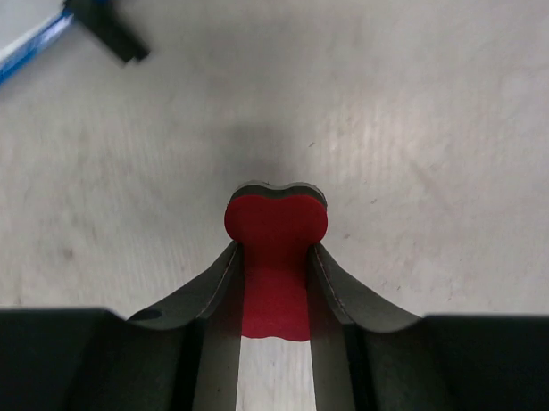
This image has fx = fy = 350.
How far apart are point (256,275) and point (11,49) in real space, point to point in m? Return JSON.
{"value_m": 0.144}

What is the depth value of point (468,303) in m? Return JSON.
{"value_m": 0.209}

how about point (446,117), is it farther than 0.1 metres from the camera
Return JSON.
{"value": true}

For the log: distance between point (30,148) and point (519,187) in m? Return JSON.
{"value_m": 0.271}

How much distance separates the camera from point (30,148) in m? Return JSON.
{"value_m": 0.189}

